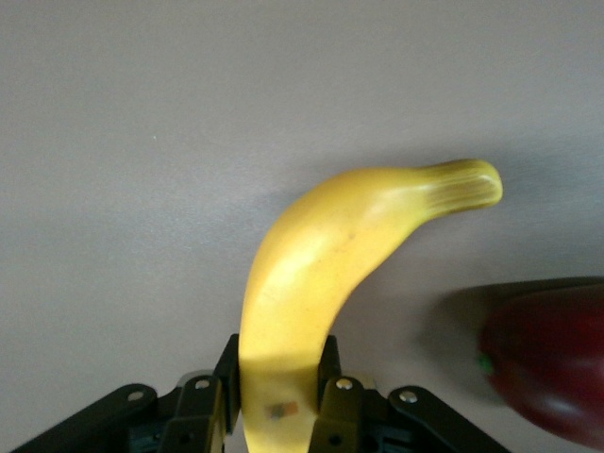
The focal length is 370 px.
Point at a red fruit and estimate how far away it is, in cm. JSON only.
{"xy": [552, 362], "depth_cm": 13.7}
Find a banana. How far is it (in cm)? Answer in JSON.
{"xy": [340, 274], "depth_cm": 12.5}
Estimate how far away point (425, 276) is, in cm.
19.0
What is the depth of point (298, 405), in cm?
12.4
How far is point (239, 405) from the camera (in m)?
0.139
